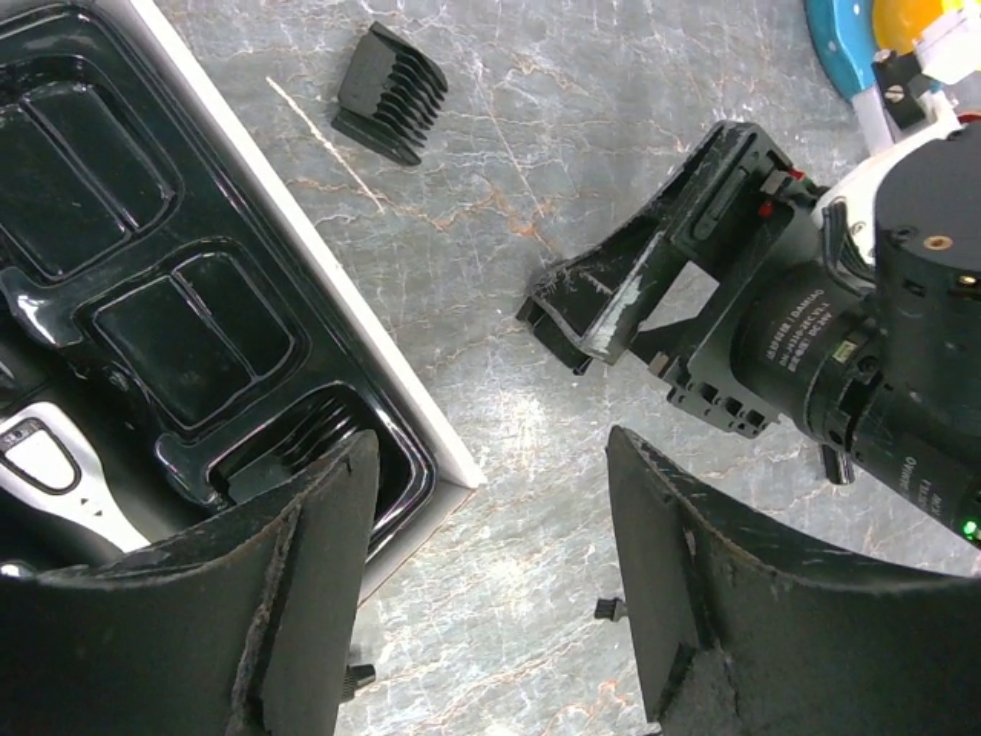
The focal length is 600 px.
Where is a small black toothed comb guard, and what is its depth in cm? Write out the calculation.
Position in the image: (393, 91)
Edges: (370, 148), (412, 46)
Span in the image = sqrt((412 - 370)^2 + (148 - 46)^2) = 110 px
Physical span: about 4.9 cm
Depth = focal length * physical span / span in the image = 600 * 4.9 / 110 = 26.7 cm
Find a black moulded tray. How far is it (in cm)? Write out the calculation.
Position in the image: (144, 267)
Edges: (78, 371), (269, 222)
Span in the image = sqrt((269 - 78)^2 + (371 - 222)^2) = 242 px
Physical span: about 7.3 cm
Depth = focal length * physical span / span in the image = 600 * 7.3 / 242 = 18.1 cm
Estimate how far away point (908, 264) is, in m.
0.130
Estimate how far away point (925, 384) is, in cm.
15.1
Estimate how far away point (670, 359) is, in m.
0.236
